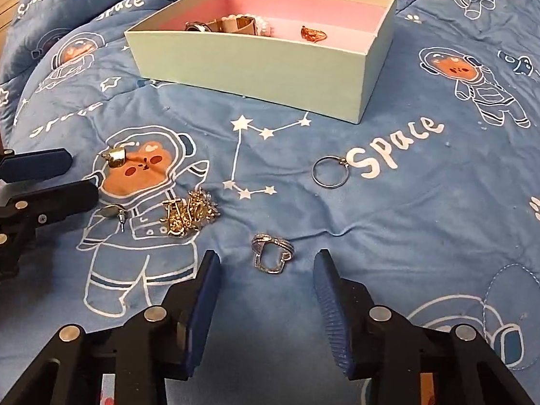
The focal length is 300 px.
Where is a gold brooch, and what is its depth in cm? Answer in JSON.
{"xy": [190, 214], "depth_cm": 14.0}
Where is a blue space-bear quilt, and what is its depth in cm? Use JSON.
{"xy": [492, 203], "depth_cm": 12.7}
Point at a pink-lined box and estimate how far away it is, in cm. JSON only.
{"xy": [329, 77], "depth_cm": 16.0}
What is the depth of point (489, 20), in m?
0.238
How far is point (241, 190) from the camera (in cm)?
14.9
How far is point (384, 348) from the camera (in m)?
0.061
